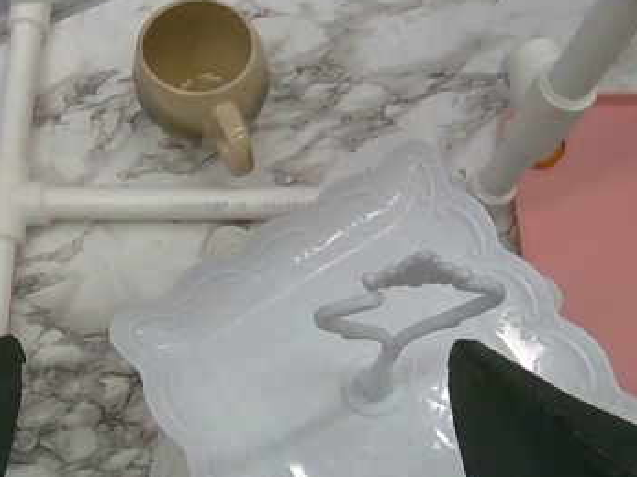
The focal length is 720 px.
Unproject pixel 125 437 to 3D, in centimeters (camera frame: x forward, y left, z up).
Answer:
(49.6, 13.7, -14.1)

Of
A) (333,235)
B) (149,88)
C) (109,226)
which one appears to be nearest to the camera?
(333,235)

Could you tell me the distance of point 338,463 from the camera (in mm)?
253

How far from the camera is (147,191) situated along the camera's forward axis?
53.9cm

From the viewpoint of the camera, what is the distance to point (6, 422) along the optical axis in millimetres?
135

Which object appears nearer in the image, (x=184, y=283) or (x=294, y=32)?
(x=184, y=283)

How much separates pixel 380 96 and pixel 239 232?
0.17 metres

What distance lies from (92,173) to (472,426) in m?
0.49

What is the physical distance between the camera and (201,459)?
250mm

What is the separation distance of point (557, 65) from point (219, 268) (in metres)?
0.23

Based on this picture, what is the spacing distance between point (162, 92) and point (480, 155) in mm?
260

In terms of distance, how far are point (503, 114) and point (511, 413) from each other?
530 mm

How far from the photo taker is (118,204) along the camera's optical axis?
53.5cm

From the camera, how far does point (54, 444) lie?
0.49 m

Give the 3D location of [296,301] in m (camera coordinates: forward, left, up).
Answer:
(0.275, 0.009, -0.024)

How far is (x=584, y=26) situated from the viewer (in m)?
0.37

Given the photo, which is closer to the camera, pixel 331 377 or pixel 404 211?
pixel 331 377

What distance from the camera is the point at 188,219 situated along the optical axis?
21.62 inches

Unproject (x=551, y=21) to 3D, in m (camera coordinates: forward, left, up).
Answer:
(0.652, -0.203, 0.190)

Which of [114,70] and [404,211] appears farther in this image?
[114,70]

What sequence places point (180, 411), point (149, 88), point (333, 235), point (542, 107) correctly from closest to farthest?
point (180, 411), point (333, 235), point (542, 107), point (149, 88)

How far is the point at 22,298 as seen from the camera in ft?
1.73

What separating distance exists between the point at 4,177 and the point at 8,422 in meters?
0.44
